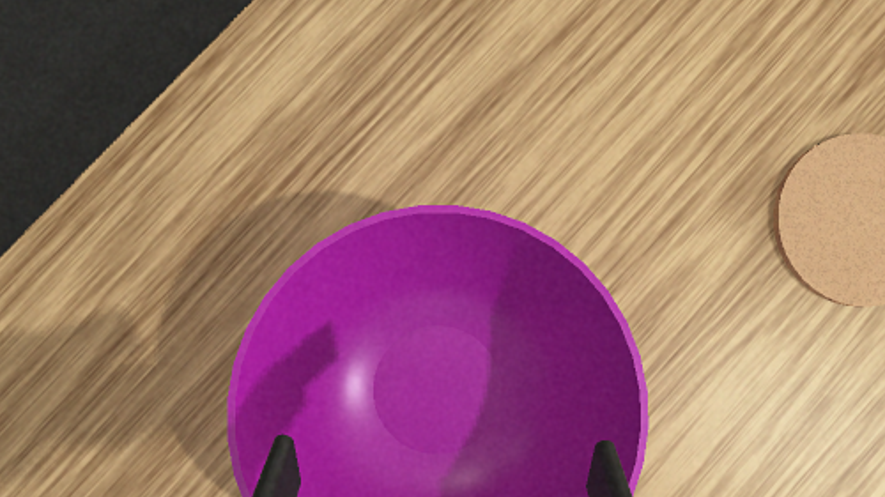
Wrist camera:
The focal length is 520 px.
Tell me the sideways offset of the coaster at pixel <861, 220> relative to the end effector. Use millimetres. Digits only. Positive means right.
218
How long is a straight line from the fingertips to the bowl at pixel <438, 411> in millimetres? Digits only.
121
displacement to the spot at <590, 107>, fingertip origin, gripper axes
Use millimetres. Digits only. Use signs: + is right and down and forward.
75, -59, 189
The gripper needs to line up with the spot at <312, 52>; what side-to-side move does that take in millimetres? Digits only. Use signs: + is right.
-71
